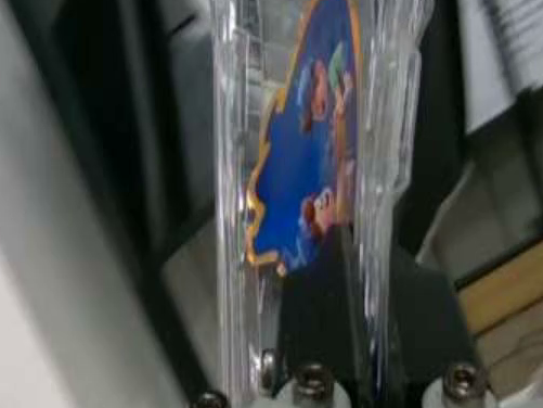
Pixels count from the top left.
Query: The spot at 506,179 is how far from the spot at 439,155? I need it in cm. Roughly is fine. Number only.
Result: 161
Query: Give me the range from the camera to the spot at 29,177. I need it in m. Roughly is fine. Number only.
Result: 0.82
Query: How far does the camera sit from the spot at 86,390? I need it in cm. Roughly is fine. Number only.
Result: 77
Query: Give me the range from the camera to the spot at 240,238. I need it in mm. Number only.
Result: 157
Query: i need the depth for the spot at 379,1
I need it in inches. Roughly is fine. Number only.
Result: 5
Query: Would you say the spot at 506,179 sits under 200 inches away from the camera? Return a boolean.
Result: True
